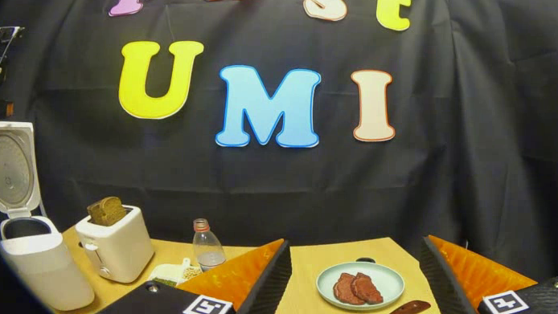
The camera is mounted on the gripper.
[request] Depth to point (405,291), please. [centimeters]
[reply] 46.1 cm
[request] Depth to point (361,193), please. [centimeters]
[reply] 90.0 cm
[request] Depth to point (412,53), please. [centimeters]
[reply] 89.6 cm
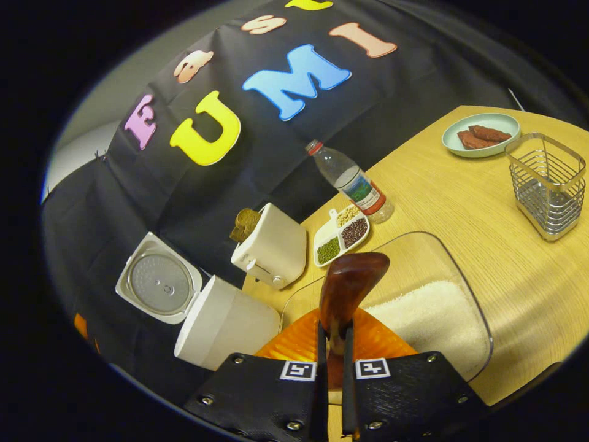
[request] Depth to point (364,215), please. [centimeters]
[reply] 42.8 cm
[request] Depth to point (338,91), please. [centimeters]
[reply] 57.3 cm
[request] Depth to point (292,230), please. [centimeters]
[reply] 56.8 cm
